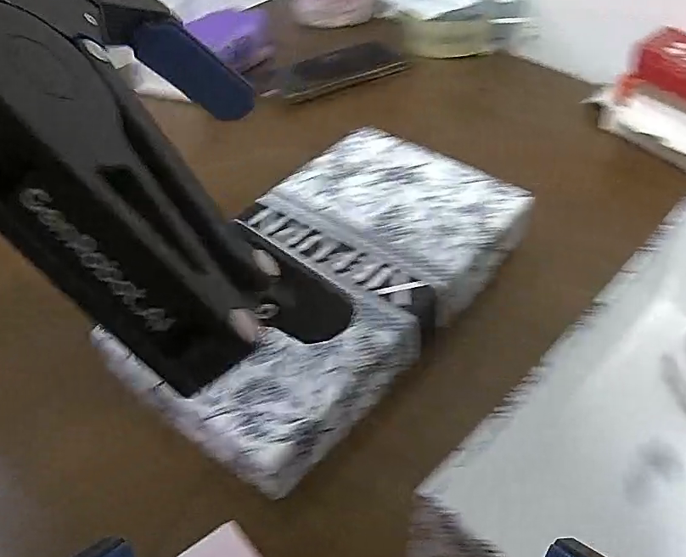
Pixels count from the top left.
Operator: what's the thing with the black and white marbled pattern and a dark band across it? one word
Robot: box
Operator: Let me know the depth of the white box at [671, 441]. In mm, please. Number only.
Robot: 333
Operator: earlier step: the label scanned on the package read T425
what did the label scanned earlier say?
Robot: it said T425
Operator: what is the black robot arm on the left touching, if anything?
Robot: it looks like it's touching the black and white patterned box.
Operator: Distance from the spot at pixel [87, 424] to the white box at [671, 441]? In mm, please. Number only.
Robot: 364
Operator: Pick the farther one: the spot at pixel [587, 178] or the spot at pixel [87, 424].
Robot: spot at pixel [587, 178]
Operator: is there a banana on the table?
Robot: no, there's no banana on the table.
